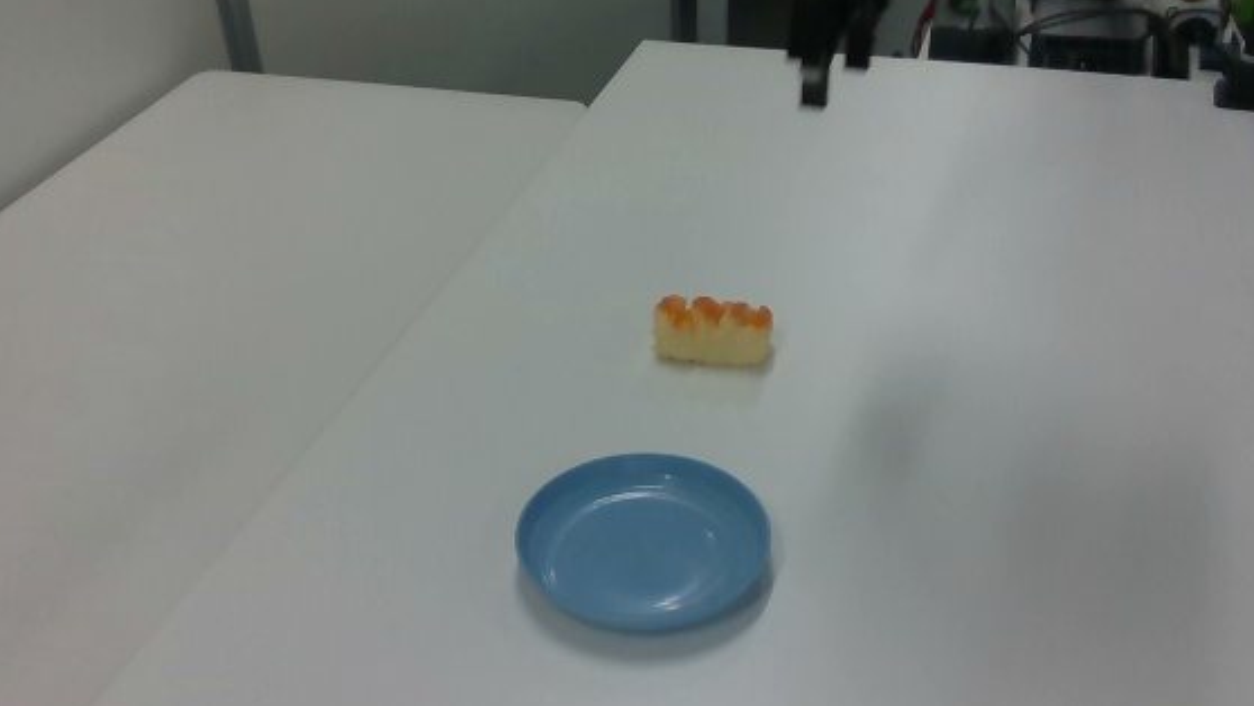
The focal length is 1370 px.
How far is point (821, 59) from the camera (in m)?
1.041
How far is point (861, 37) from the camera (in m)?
1.135
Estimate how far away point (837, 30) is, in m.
1.051
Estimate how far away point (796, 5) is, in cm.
102.9
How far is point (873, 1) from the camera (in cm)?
109.3
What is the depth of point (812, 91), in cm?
107.3
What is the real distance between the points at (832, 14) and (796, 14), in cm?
4.6
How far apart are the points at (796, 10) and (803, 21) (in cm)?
1.0
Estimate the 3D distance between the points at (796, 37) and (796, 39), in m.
0.002
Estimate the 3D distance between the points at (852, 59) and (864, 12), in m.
0.040
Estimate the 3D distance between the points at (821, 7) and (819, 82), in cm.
6.5
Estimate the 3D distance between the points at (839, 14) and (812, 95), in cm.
6.4
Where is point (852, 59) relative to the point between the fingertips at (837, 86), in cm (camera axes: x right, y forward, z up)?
1.9, 2.8, 2.9
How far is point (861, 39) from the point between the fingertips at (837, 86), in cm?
5.0
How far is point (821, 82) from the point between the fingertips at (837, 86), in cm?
5.5
